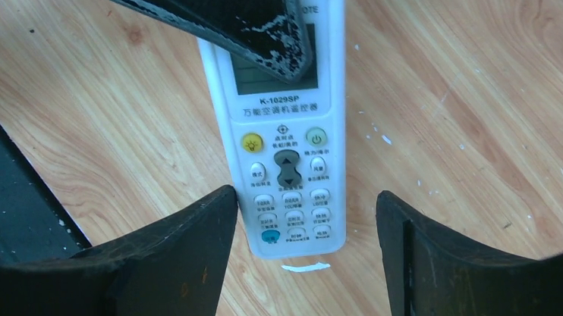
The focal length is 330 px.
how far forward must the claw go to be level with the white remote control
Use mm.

Around 7 mm

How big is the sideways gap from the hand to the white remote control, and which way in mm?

8 mm left

